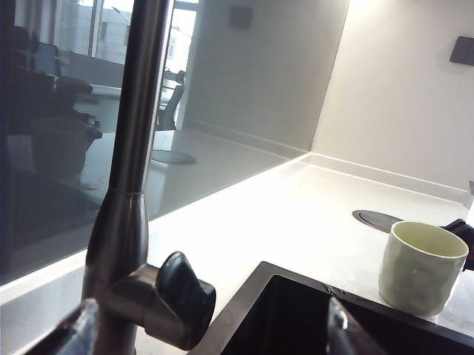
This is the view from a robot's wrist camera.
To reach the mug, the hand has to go right.
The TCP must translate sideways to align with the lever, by 2.4 cm left.
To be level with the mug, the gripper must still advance 24.5 cm.
